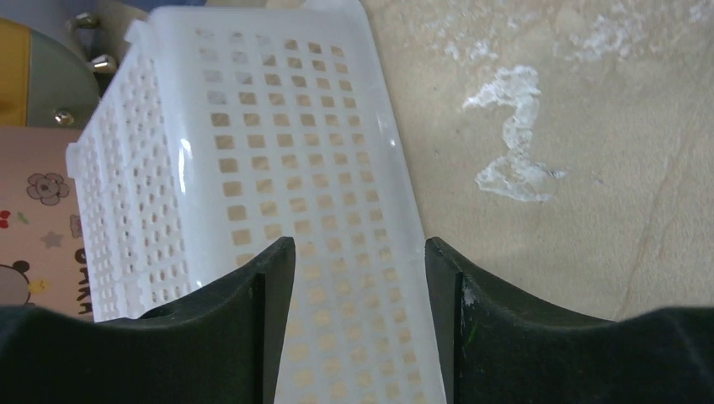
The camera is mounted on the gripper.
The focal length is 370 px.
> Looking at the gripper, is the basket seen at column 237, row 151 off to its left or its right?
left
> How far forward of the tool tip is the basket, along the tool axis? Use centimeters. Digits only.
3.8
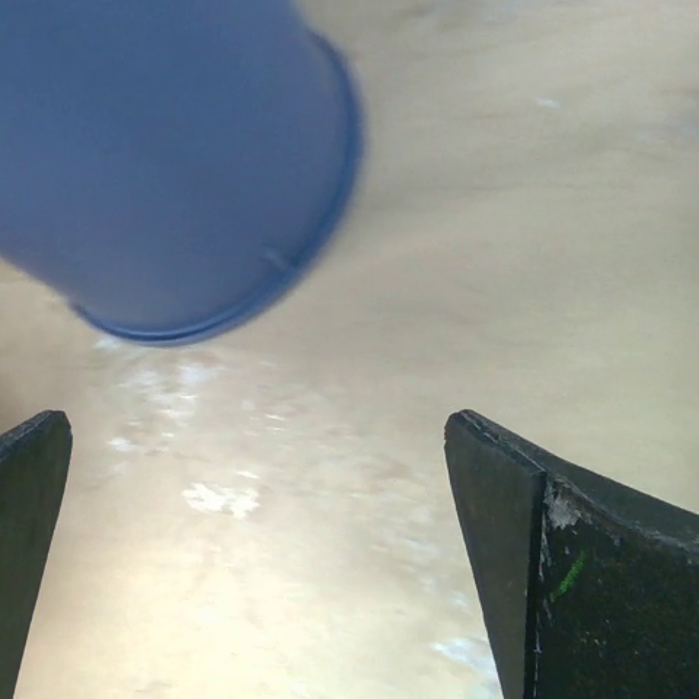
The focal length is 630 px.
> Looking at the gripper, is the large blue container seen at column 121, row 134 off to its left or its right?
left
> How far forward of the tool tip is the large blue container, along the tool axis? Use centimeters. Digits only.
15.2
